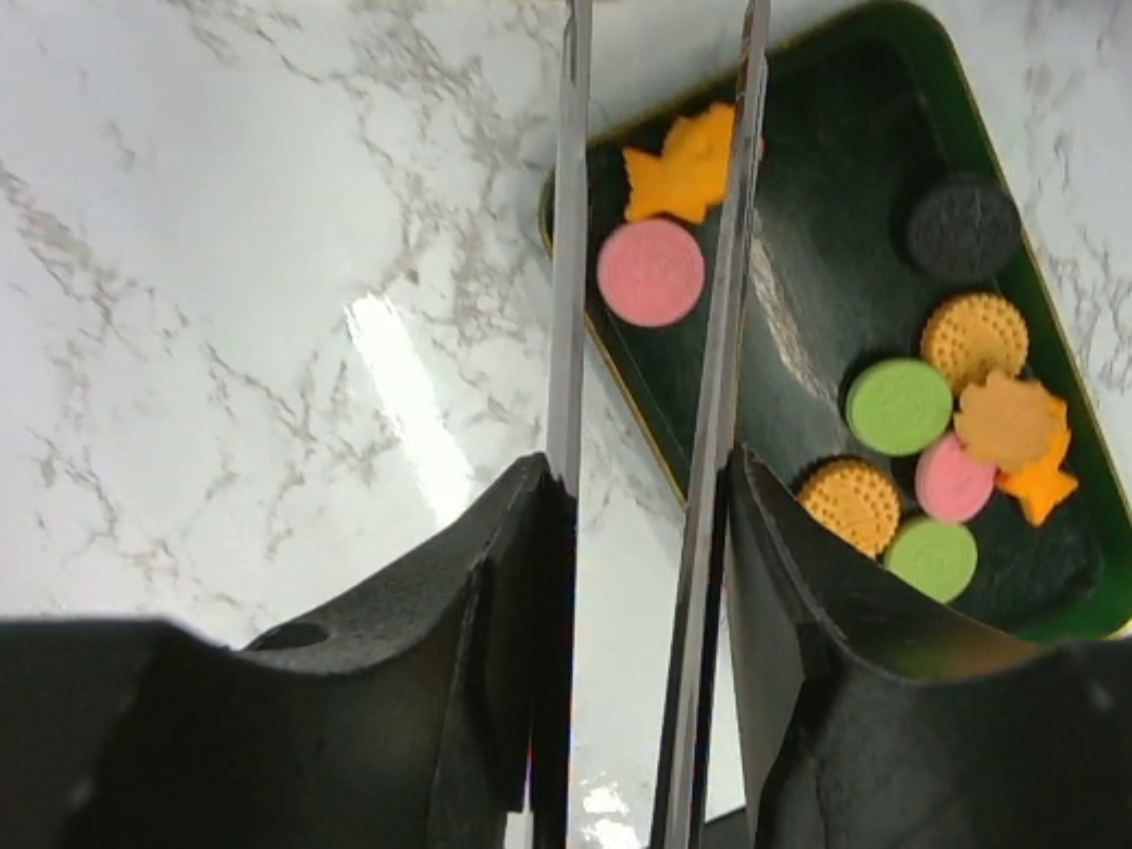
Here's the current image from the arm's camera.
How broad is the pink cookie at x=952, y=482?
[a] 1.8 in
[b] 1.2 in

b

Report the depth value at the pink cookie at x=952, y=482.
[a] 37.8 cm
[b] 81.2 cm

a

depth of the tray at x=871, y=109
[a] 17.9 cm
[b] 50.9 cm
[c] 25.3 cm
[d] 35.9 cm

d

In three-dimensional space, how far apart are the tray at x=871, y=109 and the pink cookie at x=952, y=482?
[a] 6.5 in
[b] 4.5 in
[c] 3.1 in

a

